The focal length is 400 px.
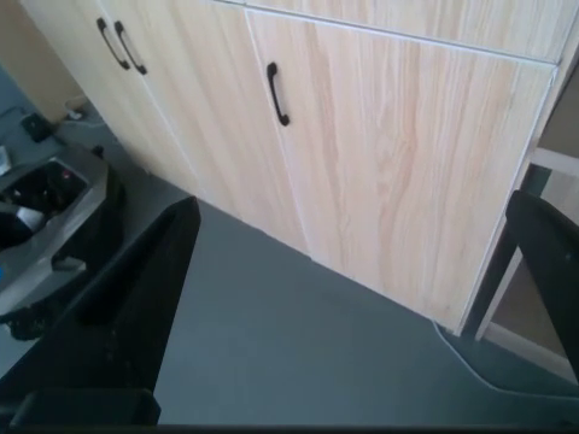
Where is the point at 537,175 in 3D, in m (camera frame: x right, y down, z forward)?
(0.333, -0.056, 0.507)

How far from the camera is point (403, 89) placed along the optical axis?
1.728 feet

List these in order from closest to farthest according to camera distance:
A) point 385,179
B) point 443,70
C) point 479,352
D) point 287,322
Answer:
point 443,70
point 385,179
point 479,352
point 287,322

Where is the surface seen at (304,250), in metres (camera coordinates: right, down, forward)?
(0.042, 0.093, 1.099)

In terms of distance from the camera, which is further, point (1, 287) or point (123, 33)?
point (1, 287)

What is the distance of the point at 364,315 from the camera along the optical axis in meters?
1.083

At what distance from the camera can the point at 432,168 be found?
597 mm

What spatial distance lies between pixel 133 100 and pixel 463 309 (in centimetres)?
96.2

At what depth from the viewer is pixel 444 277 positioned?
78.8 centimetres

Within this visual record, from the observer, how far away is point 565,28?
0.365 m

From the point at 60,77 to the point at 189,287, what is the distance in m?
1.017

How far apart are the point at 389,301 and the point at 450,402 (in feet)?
0.967

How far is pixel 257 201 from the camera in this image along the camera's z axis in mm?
1052

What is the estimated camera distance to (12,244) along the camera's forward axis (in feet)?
3.784

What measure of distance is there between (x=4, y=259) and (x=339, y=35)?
1085 millimetres

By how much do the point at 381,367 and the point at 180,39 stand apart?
2.862ft

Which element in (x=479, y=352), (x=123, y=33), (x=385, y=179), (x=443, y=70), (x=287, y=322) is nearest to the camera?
(x=443, y=70)

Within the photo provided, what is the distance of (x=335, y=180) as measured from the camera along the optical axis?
769 mm

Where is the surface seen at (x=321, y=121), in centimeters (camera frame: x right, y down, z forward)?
(5.5, -16.3, 67.0)

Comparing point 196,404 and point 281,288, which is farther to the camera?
point 281,288

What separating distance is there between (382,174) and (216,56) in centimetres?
36.1

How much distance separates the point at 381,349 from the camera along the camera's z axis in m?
1.017

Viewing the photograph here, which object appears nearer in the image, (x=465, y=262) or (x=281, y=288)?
(x=465, y=262)
